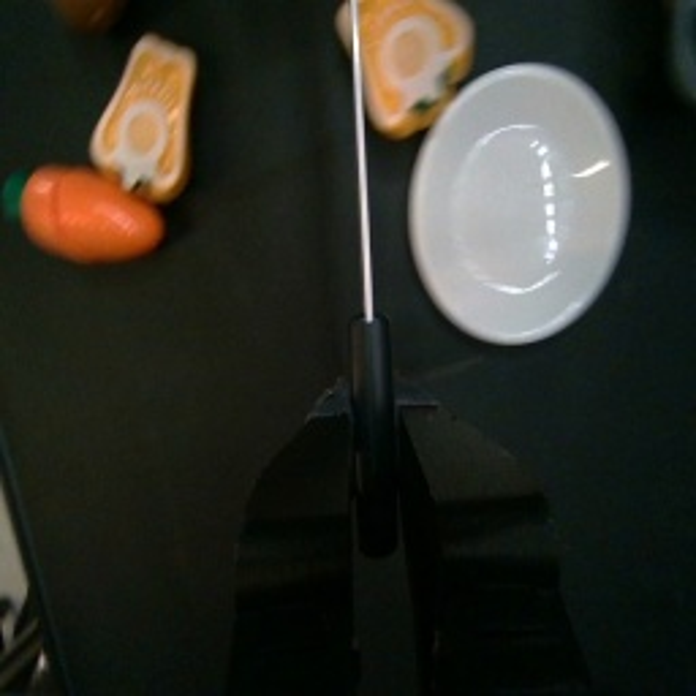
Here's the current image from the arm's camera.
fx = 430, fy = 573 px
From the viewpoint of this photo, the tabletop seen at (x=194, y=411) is 25.6 centimetres away.
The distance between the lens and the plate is 21.4 centimetres.
